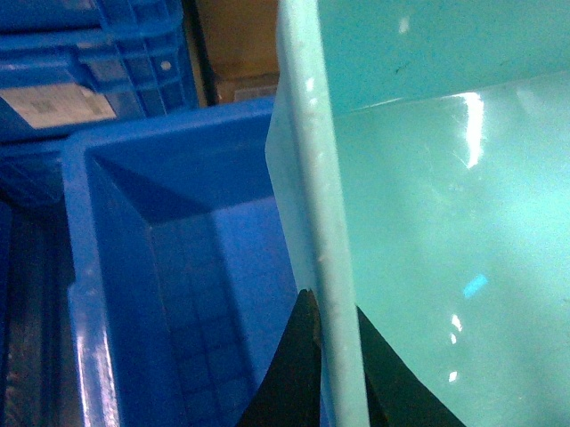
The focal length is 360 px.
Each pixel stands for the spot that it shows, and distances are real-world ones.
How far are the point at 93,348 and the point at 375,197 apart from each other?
189 millimetres

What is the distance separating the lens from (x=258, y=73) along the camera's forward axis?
53.7 cm

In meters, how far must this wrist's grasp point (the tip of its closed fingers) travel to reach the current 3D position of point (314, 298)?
0.013

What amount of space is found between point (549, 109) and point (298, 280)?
154 mm

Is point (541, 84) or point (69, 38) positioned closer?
point (541, 84)

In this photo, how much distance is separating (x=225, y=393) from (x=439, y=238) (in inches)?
11.85

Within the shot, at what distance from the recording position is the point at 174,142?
0.963 feet

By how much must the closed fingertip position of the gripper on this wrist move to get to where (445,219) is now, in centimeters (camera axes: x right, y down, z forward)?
(6.0, -2.5, 6.1)

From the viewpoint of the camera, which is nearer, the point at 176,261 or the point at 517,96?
the point at 517,96

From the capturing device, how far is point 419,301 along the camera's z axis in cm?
15.4

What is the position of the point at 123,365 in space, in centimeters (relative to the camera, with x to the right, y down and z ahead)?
(-10.9, 9.1, 23.4)

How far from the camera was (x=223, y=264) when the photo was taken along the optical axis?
0.416 m

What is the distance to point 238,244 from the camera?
42.4 centimetres

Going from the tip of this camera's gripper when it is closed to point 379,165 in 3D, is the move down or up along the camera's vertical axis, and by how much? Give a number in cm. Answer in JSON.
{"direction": "up", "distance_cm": 4.8}

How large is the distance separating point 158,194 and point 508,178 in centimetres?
29.8

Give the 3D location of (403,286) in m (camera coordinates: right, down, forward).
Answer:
(0.047, 0.026, 0.153)

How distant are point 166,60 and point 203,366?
32.4cm

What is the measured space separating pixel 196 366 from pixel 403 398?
1.165ft

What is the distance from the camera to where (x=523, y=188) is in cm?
17.1

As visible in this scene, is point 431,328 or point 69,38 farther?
point 69,38

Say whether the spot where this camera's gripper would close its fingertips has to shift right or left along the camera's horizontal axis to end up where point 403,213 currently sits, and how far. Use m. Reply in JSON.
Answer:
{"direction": "right", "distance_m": 0.039}

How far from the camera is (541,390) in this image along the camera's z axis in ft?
0.517

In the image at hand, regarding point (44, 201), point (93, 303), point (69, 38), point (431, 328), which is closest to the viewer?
point (431, 328)

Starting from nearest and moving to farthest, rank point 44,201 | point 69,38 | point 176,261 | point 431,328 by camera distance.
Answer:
point 431,328
point 69,38
point 176,261
point 44,201

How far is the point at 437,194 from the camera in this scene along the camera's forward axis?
16.1 cm

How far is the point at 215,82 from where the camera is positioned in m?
0.515

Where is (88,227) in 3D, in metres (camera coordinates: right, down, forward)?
(-0.138, 0.002, 0.244)
